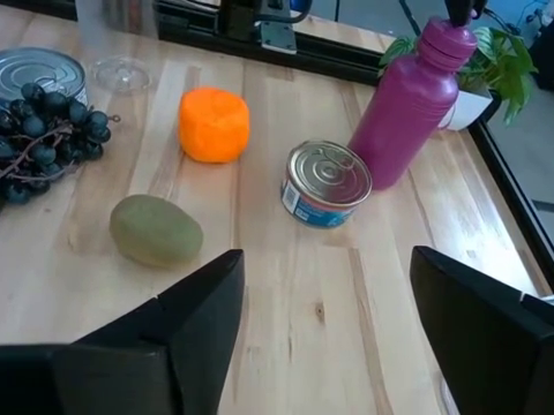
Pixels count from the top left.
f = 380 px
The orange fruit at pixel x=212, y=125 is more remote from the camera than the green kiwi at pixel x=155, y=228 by 2.6 in.
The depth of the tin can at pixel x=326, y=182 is 14.0 in.
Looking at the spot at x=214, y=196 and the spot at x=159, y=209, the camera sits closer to the spot at x=159, y=209.
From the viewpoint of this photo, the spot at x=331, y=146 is 15.2 in away.
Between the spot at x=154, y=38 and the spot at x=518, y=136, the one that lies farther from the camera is the spot at x=518, y=136.
